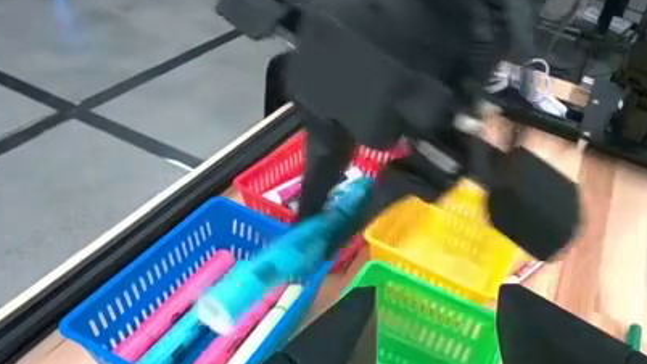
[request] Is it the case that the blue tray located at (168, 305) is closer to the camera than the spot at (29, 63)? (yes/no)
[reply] Yes.
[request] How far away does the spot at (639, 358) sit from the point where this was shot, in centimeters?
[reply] The depth is 6.5 cm.
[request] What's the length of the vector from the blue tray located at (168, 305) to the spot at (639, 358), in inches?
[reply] About 14.3 in.
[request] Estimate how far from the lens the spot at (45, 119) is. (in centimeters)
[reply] Maybe 215.7 cm.
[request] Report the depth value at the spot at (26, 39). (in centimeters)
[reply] That's 267.2 cm.
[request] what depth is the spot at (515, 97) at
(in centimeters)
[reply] The camera is 70.5 cm from the spot at (515, 97).
